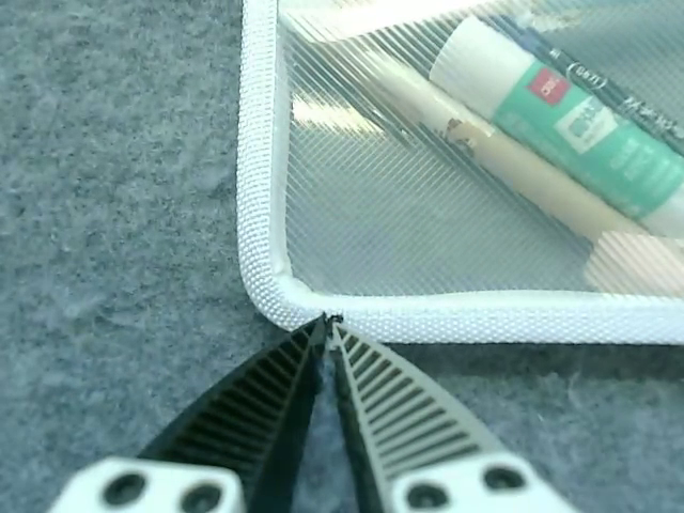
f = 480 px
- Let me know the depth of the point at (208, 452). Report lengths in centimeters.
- Roughly 8.5 centimeters.
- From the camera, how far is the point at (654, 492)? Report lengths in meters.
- It's 0.146 meters away.
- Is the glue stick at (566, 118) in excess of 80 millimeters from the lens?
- yes
